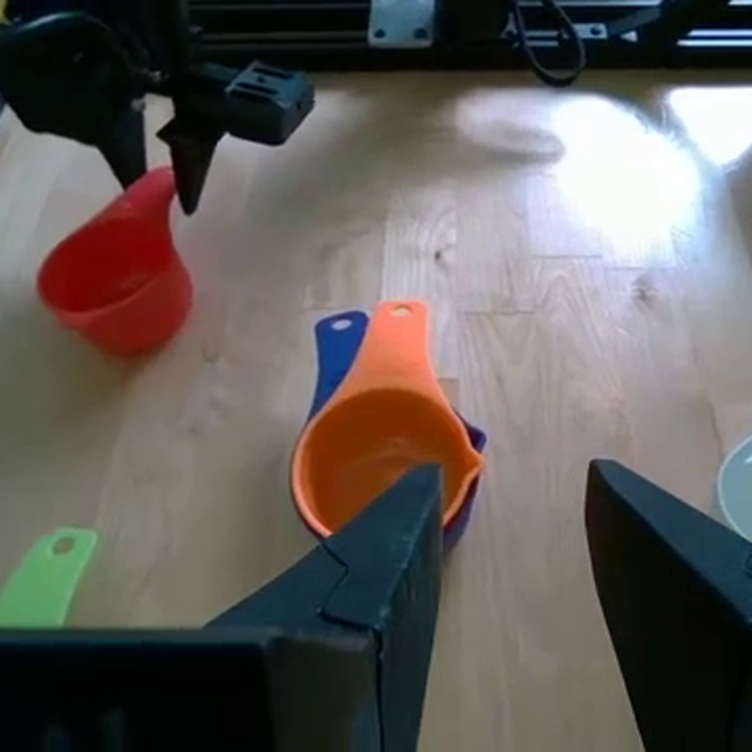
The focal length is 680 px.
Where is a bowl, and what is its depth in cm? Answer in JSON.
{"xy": [118, 283], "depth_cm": 39.4}
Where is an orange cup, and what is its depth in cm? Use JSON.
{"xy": [383, 460], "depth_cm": 31.6}
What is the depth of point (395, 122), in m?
0.500
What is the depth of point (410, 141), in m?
0.489
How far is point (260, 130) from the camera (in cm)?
35.1
